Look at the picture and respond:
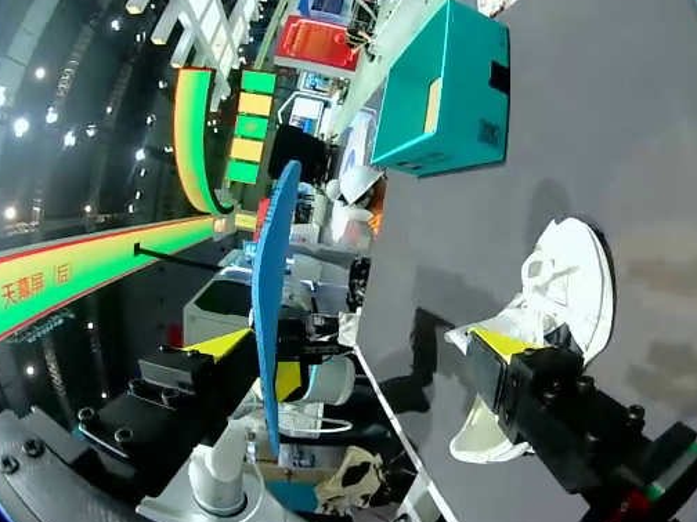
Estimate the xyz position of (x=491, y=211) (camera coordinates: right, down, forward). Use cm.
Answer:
(24.3, -7.9, 45.0)

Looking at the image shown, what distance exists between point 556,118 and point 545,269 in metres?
0.23

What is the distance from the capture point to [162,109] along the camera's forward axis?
5396mm

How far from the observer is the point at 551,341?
22.5 cm

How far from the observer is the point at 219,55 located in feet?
19.38

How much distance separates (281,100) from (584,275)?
796.4cm

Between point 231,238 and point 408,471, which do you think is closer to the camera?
point 408,471

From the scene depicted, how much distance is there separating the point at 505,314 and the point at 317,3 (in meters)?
7.98

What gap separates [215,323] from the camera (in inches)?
184.28

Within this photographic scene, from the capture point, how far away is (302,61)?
5.79 metres

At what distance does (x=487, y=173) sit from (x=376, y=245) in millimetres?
609

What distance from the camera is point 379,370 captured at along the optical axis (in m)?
0.84

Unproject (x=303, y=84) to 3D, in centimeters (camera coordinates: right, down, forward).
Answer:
(-118.3, -441.9, 639.4)

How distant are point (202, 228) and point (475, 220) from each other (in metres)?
8.16

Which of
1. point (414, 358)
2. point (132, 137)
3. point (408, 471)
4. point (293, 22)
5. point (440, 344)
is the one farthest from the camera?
point (293, 22)

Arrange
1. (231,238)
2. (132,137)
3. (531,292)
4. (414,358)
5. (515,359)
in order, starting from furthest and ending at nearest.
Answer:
(231,238) → (132,137) → (414,358) → (531,292) → (515,359)

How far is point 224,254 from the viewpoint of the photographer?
24.346ft

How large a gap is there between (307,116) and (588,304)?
747.3 cm

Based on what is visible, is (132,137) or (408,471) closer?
(408,471)

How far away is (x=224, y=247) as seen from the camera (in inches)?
294.88

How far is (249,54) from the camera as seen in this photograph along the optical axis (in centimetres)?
627.1

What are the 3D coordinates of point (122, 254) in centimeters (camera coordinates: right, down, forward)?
(-527.8, 1.6, 536.0)

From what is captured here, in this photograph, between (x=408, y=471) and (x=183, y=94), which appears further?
(x=183, y=94)
